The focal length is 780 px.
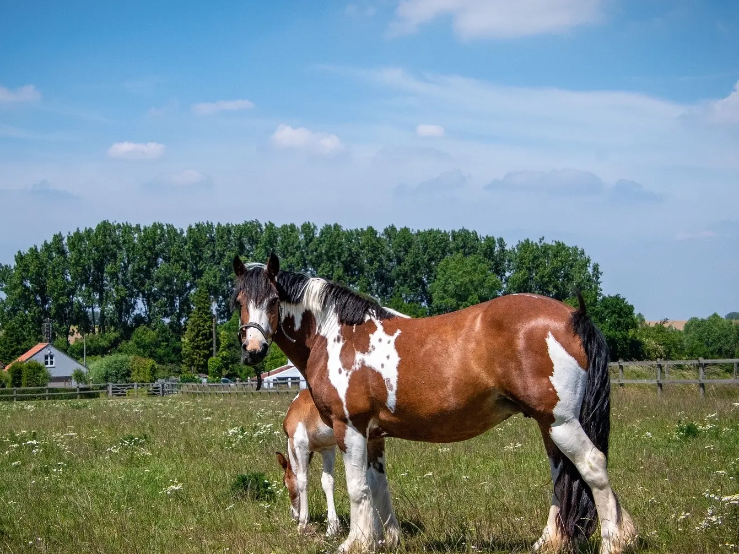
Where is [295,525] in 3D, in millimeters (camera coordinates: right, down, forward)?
(-740, 2489, 7734)

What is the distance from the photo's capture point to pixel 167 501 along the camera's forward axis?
863 centimetres

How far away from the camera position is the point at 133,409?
1010 inches

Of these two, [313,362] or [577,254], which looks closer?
[313,362]

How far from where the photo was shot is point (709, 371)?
43916mm

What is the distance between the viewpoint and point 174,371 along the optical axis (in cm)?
7787

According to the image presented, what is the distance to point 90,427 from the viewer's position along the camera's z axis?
17966 mm

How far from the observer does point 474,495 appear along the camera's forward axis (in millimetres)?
8231

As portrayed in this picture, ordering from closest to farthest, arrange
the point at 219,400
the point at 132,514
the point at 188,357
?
the point at 132,514 < the point at 219,400 < the point at 188,357

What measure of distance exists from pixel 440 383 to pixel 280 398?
78.5ft

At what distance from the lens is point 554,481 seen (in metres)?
6.15

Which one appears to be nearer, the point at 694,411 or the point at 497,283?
the point at 694,411

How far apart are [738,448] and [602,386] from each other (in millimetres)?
5700

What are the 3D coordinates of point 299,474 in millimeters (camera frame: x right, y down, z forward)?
(-709, 2006, 7828)

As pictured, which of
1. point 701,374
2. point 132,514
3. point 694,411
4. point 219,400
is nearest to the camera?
point 132,514

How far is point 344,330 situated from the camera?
6.90m

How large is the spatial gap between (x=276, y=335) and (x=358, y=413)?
1.18m

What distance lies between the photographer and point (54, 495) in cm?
923

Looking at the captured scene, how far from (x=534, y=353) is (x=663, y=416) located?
9652 millimetres

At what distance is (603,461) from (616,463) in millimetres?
4295

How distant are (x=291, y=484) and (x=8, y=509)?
3.27m

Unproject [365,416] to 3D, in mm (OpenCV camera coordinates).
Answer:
(-33, 1171, 6504)
